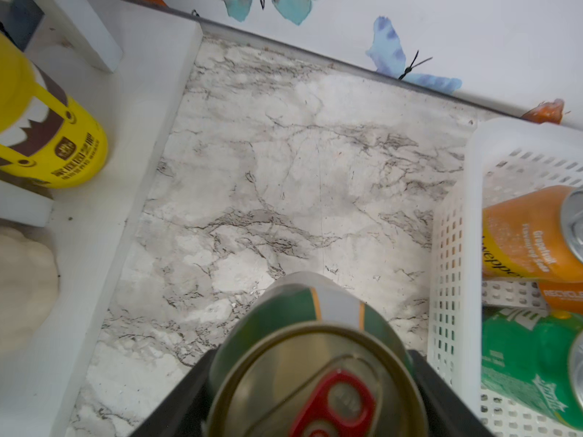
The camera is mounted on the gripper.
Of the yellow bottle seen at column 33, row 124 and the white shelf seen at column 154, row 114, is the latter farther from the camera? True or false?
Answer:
True.
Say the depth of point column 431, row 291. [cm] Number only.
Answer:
23.7
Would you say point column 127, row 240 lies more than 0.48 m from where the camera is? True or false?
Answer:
False.
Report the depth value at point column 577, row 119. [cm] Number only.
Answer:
29.7
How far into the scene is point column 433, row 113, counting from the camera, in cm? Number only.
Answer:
29.6
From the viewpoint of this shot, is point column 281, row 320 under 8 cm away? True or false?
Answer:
True.
